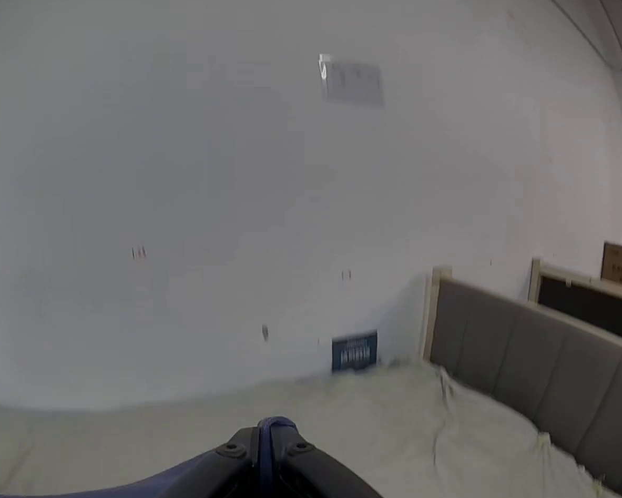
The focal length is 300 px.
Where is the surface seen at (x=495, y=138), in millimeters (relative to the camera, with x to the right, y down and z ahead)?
(834, -524, 1159)

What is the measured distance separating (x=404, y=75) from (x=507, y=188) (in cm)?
69.0

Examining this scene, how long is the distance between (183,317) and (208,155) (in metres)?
0.465

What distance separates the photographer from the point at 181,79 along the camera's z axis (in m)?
0.724

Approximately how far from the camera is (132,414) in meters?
0.664

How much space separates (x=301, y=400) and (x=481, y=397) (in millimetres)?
511

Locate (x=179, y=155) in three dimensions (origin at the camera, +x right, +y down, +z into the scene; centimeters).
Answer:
(-34.8, -26.6, 74.7)

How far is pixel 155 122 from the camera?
71.3 cm

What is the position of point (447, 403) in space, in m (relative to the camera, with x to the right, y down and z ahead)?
(0.391, 0.401, 0.697)

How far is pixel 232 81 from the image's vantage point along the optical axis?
77.6 centimetres

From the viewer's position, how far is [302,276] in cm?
90.1

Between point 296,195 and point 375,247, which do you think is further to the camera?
point 375,247

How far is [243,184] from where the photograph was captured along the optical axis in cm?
81.7

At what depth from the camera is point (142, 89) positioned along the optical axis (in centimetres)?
68.8

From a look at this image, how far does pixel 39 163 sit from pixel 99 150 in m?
0.199

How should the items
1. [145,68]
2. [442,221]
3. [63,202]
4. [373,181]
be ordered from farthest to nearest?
[442,221] > [373,181] > [145,68] > [63,202]

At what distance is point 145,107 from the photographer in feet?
2.289

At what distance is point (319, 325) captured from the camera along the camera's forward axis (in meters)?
0.937

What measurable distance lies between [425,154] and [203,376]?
1065 mm

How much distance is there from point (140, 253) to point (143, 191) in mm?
172

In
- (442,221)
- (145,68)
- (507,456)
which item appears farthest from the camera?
(442,221)

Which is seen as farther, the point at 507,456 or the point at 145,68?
the point at 145,68

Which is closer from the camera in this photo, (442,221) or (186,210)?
(186,210)
